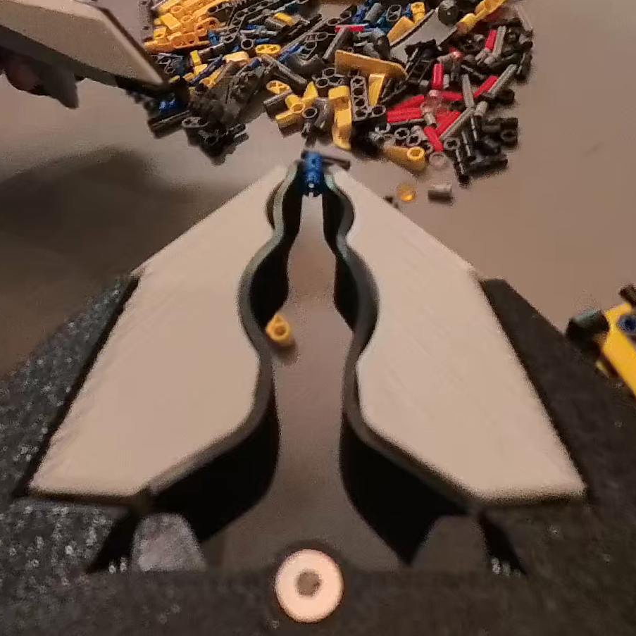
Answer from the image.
Of the pair pixel <621, 444> and pixel <88, 193>, the one farther out is pixel <88, 193>.
Pixel <313, 492> appears at a camera distance of 19 centimetres.
Of pixel <530, 191> and pixel <186, 54>, the one nearer the lens is pixel <530, 191>.
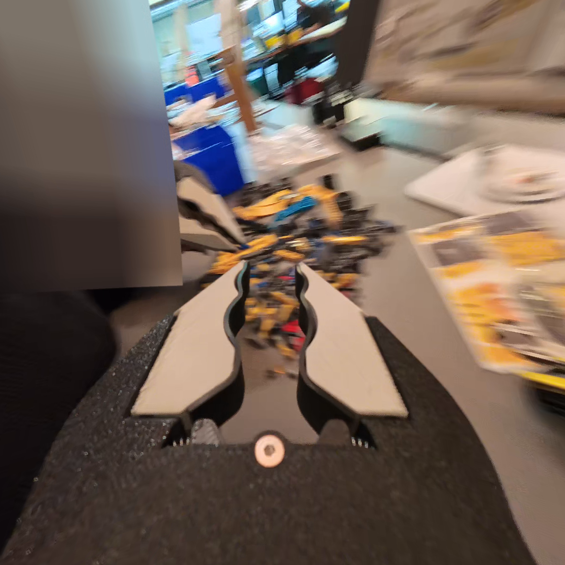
Of the pair pixel <340, 535> and pixel <532, 412>, the one farther out is pixel <532, 412>.
Pixel <553, 96> appears at a camera distance of 20 centimetres.
Of pixel <331, 17> and pixel <520, 452>, the one nearer the lens is pixel <520, 452>.
